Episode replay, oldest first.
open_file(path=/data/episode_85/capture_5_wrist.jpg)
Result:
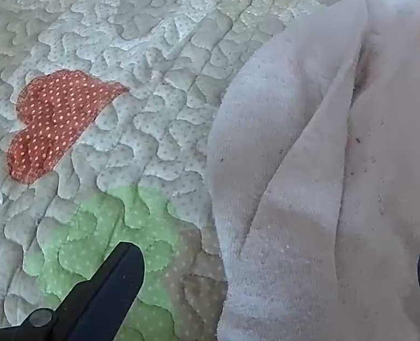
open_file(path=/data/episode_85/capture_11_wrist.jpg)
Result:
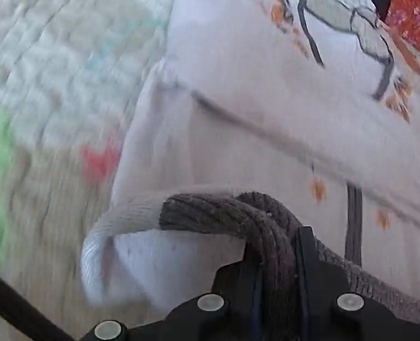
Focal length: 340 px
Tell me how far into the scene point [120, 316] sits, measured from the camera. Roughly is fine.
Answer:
roughly 171 millimetres
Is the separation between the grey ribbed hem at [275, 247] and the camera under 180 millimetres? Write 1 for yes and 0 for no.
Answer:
1
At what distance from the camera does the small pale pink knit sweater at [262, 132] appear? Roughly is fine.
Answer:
roughly 270 millimetres
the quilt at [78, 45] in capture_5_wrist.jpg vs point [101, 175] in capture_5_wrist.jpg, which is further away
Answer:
the quilt at [78, 45] in capture_5_wrist.jpg
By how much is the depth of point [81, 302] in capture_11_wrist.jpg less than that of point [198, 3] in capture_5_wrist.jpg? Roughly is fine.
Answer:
107 millimetres
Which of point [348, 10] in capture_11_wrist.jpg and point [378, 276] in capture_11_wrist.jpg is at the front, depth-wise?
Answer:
point [378, 276] in capture_11_wrist.jpg
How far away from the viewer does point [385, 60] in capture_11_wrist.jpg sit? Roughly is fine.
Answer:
roughly 418 millimetres
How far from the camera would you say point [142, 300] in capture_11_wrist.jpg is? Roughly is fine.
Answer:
roughly 178 millimetres
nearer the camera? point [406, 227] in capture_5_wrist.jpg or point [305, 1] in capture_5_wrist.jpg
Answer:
point [406, 227] in capture_5_wrist.jpg
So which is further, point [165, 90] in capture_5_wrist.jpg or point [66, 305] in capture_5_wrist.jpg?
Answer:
point [165, 90] in capture_5_wrist.jpg
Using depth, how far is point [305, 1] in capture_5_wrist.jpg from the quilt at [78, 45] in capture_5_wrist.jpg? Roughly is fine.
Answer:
roughly 224 millimetres
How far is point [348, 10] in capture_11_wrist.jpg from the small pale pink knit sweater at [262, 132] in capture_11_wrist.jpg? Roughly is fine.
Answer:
roughly 328 millimetres
